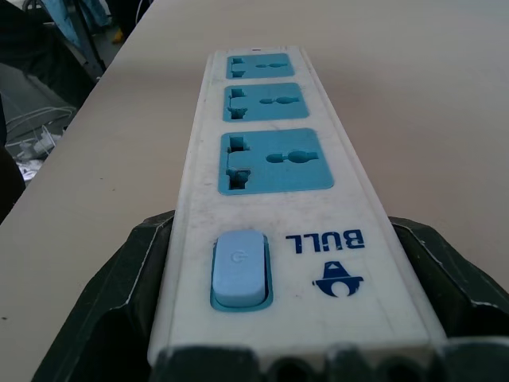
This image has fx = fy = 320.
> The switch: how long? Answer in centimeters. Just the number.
1.7
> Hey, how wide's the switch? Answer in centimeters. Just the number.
1.1
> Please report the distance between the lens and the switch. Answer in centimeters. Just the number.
6.5
